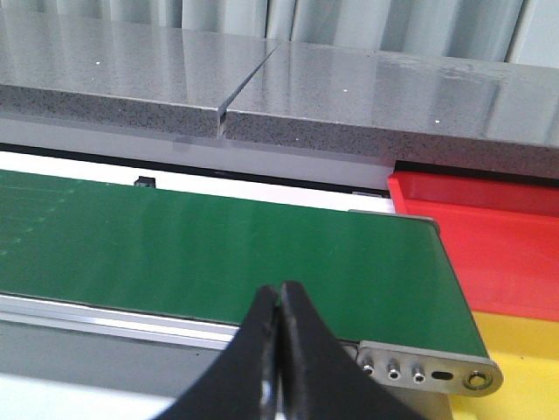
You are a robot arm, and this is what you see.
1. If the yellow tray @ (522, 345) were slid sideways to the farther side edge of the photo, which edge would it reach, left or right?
left
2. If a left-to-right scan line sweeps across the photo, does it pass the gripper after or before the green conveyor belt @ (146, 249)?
after
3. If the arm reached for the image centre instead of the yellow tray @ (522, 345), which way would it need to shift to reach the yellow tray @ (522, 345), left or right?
right
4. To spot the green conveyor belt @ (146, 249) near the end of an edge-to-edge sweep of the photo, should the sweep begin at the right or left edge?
right
